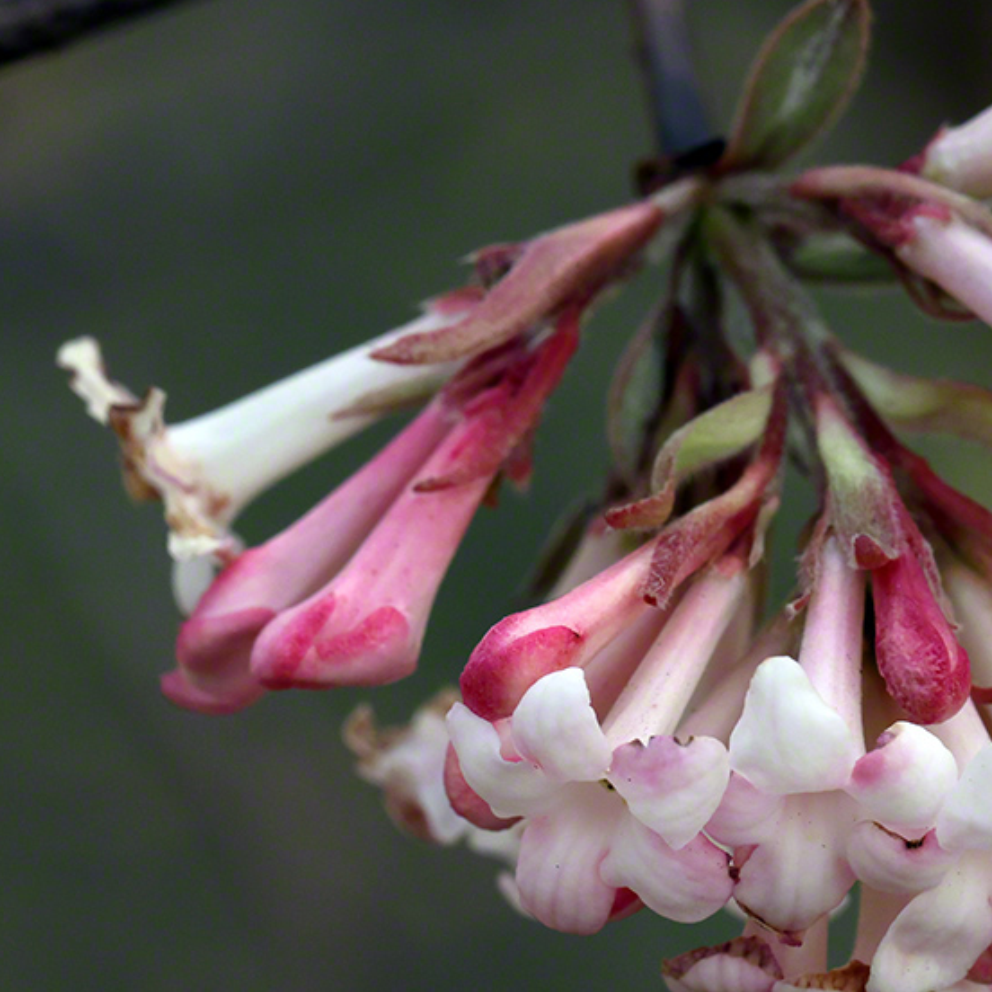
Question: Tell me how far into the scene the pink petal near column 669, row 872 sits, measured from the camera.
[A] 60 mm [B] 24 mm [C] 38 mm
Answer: A

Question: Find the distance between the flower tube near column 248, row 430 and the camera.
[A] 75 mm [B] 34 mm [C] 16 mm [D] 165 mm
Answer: A

